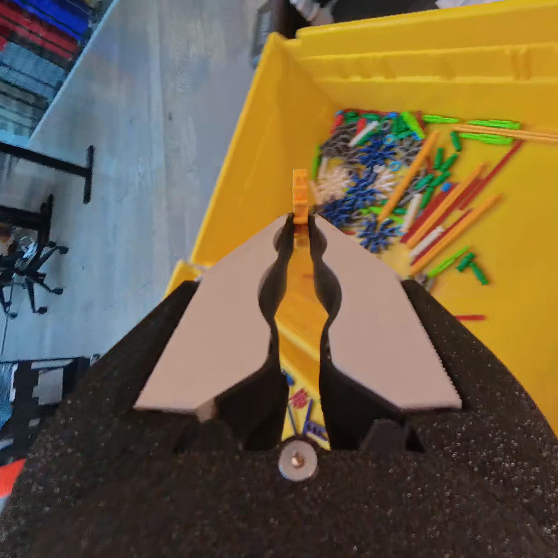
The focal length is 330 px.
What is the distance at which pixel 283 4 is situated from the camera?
32.9cm

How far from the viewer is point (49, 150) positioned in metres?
4.132

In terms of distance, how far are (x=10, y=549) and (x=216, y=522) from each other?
1.15 inches

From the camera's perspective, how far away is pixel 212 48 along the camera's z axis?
1866mm

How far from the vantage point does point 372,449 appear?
0.191 feet

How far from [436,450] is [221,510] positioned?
3.6cm

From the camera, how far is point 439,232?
24.2 cm

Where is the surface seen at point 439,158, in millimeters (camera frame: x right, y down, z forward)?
(132, -99, 248)

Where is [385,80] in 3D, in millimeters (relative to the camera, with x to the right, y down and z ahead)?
(87, -159, 241)

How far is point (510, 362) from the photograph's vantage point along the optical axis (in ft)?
0.689

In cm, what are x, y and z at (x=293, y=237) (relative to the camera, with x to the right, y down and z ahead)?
(0.7, -1.8, 13.0)

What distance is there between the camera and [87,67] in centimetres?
360.1

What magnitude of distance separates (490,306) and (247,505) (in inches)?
9.04

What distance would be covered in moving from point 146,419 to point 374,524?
43mm

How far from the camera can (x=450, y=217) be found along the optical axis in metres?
0.243

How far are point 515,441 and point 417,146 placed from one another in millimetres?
262

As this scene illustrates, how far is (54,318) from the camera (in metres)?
3.052

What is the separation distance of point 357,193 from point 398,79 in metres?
0.096
